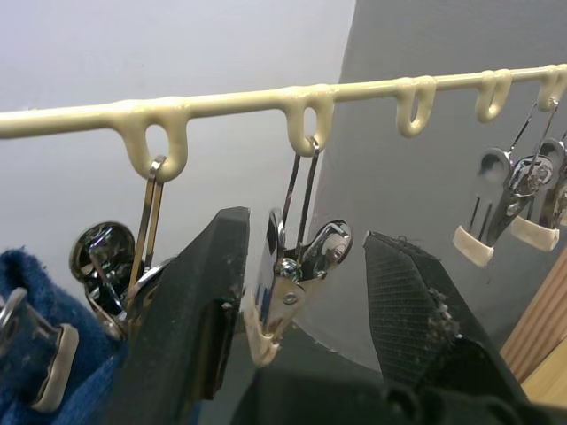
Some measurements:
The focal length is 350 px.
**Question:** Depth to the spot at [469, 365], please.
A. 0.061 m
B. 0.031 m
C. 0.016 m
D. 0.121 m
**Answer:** A.

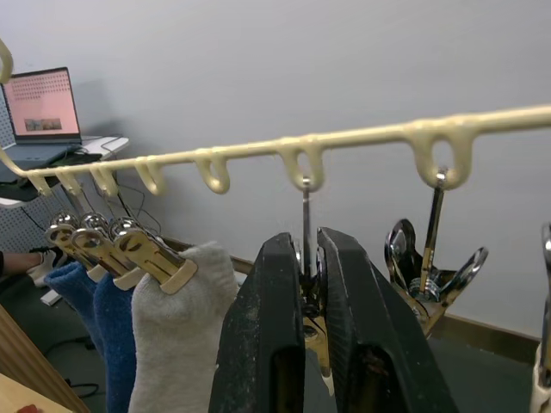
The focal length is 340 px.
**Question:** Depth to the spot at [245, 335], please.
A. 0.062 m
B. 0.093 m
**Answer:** A.

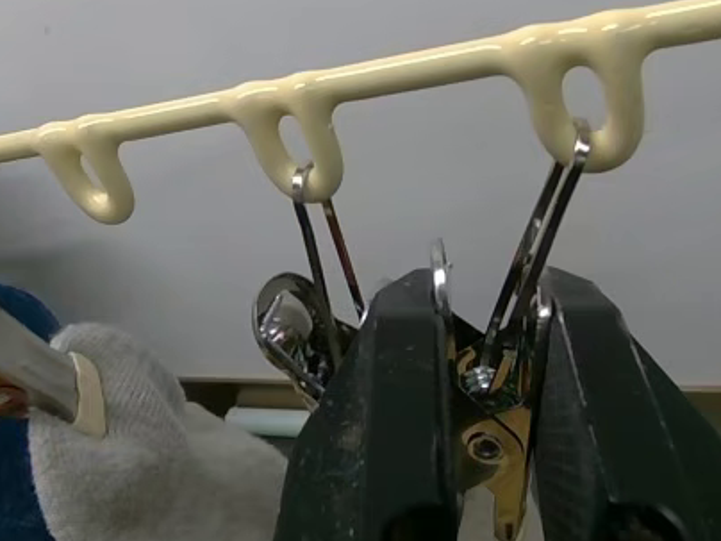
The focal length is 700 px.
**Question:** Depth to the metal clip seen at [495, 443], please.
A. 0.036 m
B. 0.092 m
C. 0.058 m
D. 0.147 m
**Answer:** B.

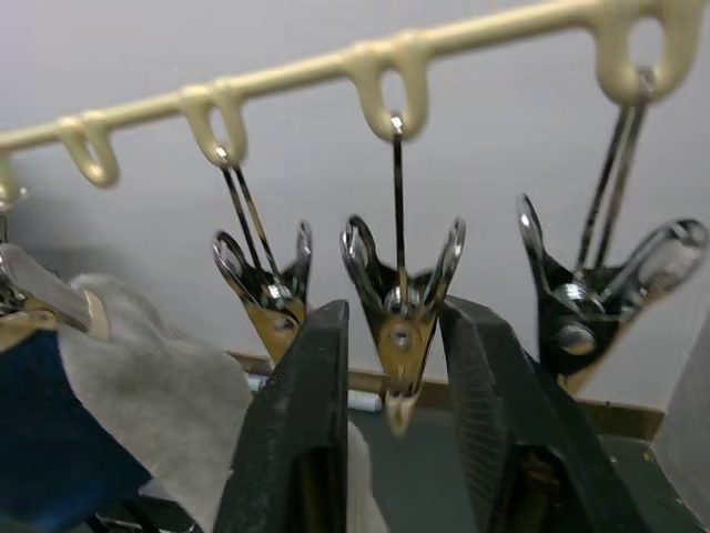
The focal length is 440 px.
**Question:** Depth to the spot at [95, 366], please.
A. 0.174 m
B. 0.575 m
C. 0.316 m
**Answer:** A.

